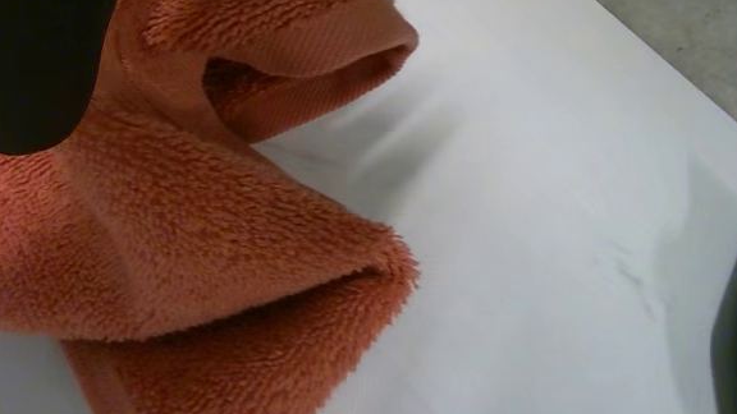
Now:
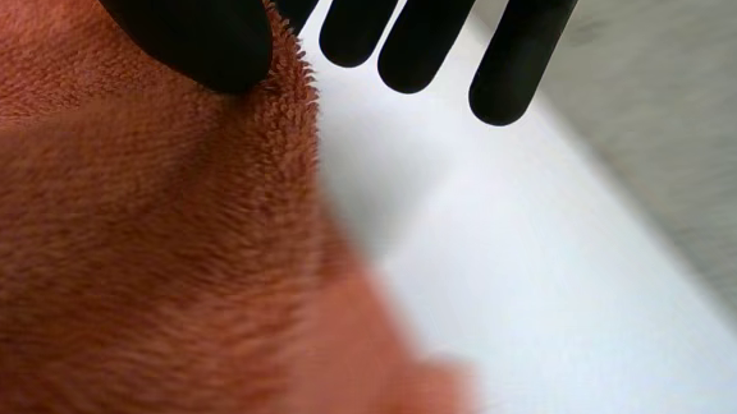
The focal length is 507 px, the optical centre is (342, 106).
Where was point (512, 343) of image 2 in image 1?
[567, 119]
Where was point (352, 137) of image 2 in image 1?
[447, 16]
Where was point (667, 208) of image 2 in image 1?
[679, 27]
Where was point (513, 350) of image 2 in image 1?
[569, 122]
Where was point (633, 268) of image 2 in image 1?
[653, 75]
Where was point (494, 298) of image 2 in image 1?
[553, 97]
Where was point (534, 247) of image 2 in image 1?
[576, 67]
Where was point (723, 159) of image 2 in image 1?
out of view
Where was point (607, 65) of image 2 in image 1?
out of view
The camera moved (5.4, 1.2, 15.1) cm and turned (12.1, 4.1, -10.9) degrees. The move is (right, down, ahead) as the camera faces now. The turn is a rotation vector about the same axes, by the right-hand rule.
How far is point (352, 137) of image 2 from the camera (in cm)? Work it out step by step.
Same point in image 1: (447, 16)
Lens distortion: small
Corrected for the turn = (447, 16) rotated by (-12.1, -4.1, 10.9) degrees = (413, 141)
Disparity in x = 413 − 352 = 61 px
Pixels from centre = 413 − 342 = 71 px
Depth = (focal length × move right − pixels from centre × move ahead) ÷ disparity = (507 × 5.4 − 71 × 15.1) ÷ 61 = (2737.8 − 1072.1) ÷ 61 = 1665.7 ÷ 61 = 27.3 cm
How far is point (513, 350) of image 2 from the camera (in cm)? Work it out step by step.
Same point in image 1: (569, 122)
Lens distortion: small
Corrected for the turn = (569, 122) rotated by (-12.1, -4.1, 10.9) degrees = (517, 269)
Disparity in y = 269 − 350 = -81 px
Pixels from centre = 269 − 106 = 163 px
Depth = (focal length × move down − pixels from centre × move ahead) ÷ disparity = (507 × 1.2 − 163 × 15.1) ÷ (-81) = (608.4 − 2461.3) ÷ (-81) = -1852.9 ÷ (-81) = 22.9 cm
